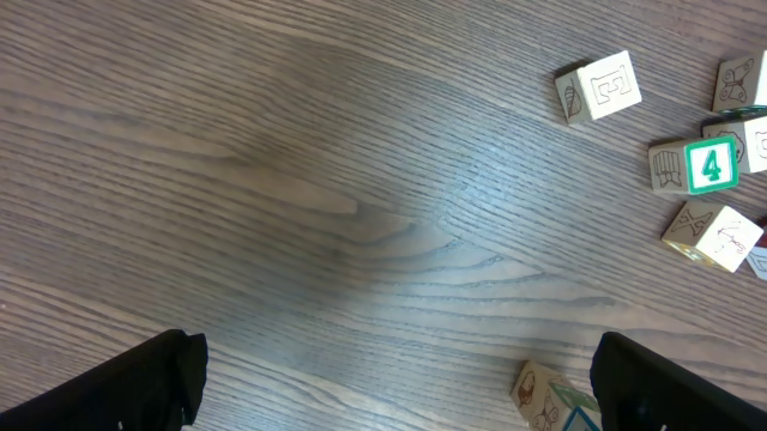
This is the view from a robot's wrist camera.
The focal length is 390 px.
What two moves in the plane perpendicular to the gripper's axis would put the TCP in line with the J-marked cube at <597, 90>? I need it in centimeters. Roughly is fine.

12 centimeters to the right; 4 centimeters up.

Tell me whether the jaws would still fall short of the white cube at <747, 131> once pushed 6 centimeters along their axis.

Yep.

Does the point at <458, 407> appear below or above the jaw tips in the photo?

Below.

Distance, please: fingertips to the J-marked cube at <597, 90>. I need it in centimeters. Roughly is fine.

Approximately 20 centimeters.

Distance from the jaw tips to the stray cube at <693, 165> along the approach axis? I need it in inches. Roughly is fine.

Approximately 6 inches.

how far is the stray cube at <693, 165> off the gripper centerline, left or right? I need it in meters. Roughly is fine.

0.18 meters to the right.

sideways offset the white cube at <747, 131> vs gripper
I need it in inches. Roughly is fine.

8 inches to the right.

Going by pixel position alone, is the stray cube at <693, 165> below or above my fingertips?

Above.

